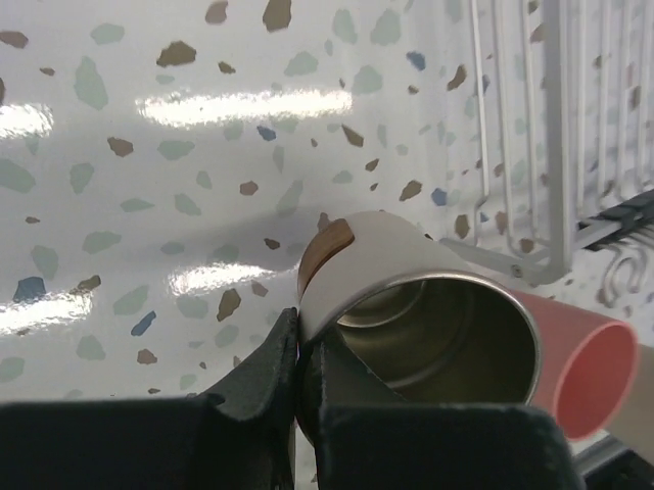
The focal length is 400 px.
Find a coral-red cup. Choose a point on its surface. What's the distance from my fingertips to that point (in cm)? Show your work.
Where the fingertips would meet: pixel (311, 314), depth ≈ 14.8 cm
Coral-red cup: pixel (585, 375), depth ≈ 26.4 cm
Ahead = object depth − fingertip depth = 26.4 − 14.8 = 11.6 cm
Right of the fingertips ≈ 17.7 cm
Down from the fingertips ≈ 6.1 cm
Straight-line distance = √(ahead² + right² + down²) = √(11.6² + 17.7² + 6.1²) = 22.0 cm
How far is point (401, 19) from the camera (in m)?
0.238
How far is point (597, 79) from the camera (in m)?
0.325
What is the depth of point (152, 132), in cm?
19.5
